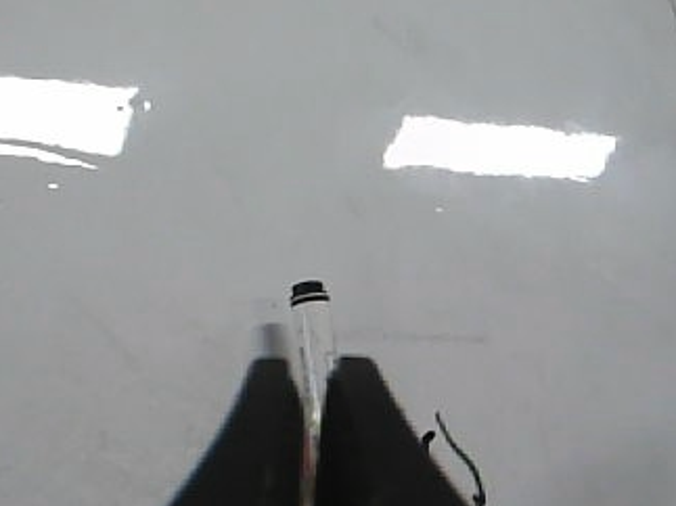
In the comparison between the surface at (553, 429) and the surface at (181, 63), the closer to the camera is the surface at (181, 63).
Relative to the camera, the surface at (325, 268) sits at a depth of 446 mm.
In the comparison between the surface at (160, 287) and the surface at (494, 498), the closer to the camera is the surface at (160, 287).
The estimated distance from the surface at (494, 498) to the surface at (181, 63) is 232 mm.
